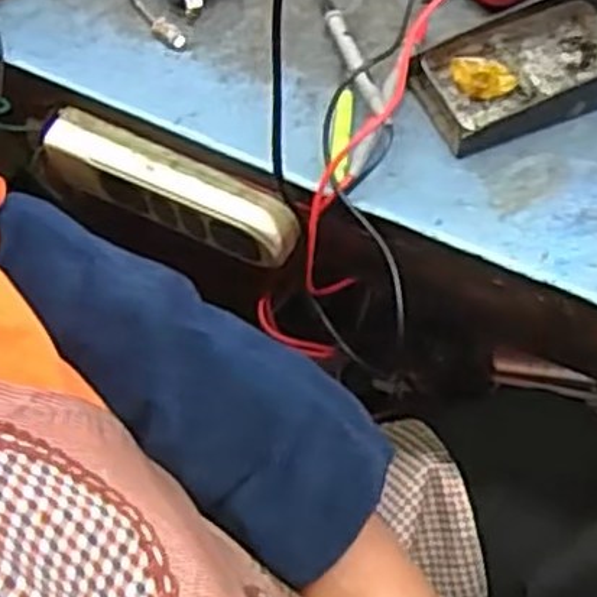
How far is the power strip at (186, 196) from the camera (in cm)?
61.5
